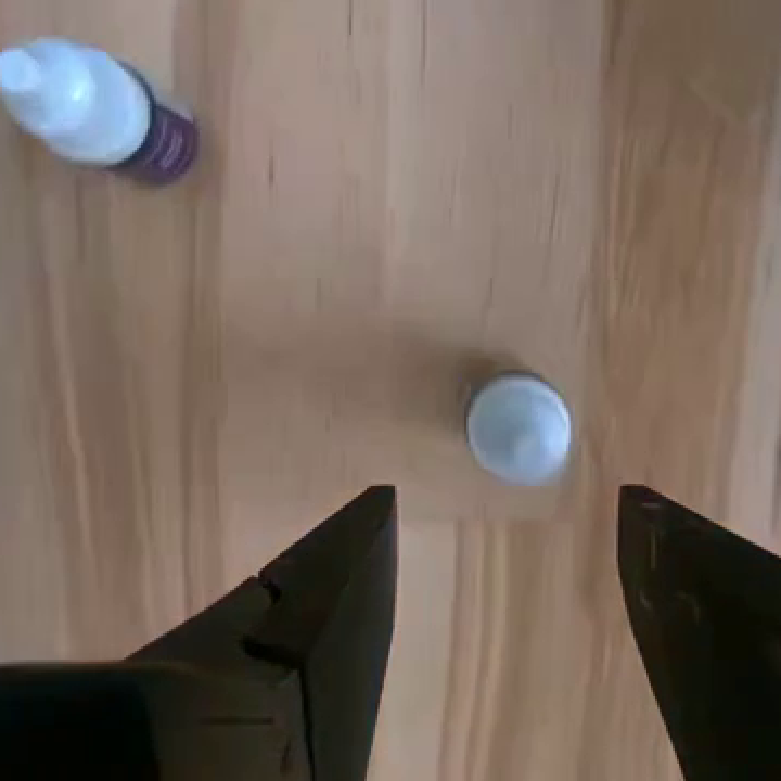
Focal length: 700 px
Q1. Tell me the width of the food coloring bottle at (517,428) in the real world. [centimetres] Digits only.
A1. 1.8

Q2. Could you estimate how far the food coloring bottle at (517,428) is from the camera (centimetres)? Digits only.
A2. 11.5

